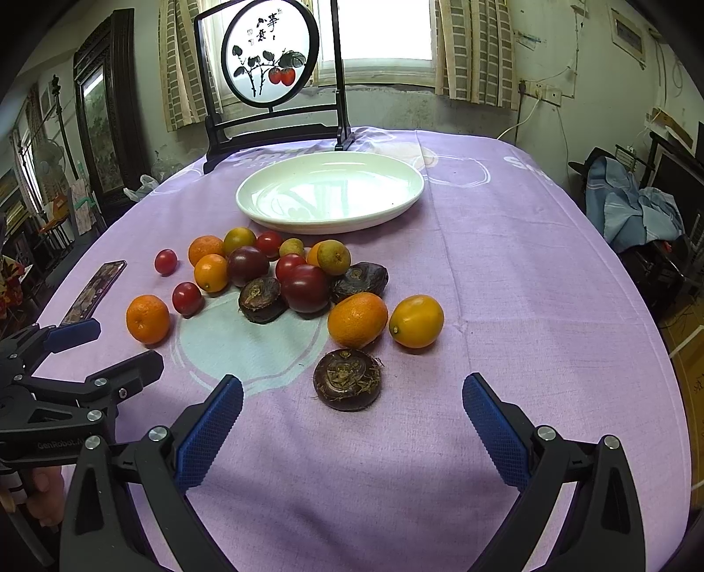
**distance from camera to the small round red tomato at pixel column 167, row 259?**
26.3 centimetres.

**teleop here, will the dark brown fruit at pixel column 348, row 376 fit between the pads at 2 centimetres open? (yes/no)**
No.

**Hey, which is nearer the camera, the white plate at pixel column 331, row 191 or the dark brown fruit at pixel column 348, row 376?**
The dark brown fruit.

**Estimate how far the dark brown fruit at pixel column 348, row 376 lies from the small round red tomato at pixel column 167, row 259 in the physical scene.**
25.8 centimetres.

